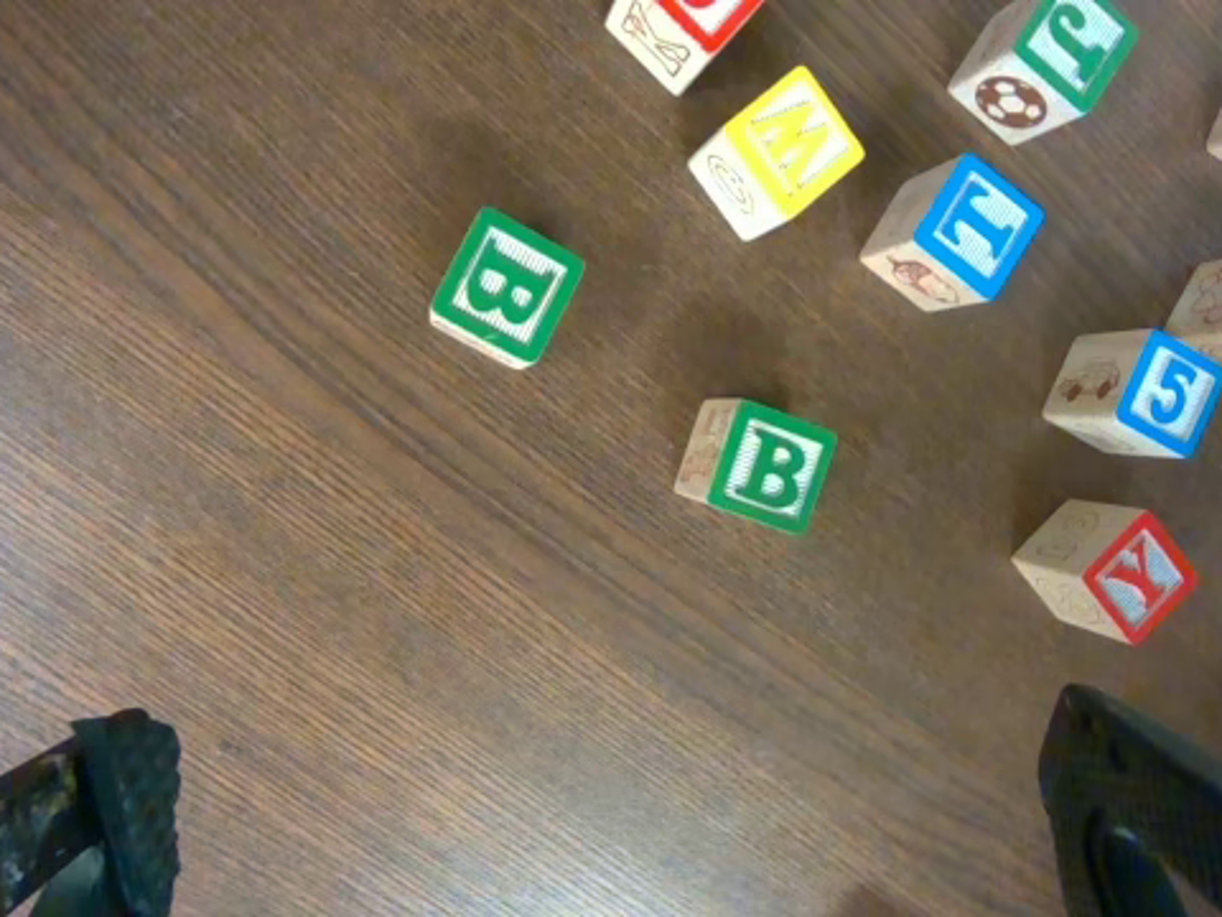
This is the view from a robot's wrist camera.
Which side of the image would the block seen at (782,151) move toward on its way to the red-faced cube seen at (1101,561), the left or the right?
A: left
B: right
B
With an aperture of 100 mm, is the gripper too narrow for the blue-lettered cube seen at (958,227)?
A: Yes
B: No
B
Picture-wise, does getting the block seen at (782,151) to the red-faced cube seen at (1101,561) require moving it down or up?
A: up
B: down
B
